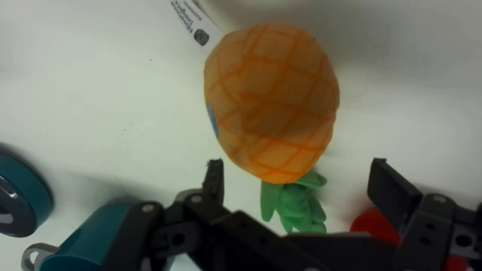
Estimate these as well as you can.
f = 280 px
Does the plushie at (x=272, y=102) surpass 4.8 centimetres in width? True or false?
true
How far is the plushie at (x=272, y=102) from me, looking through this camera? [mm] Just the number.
142
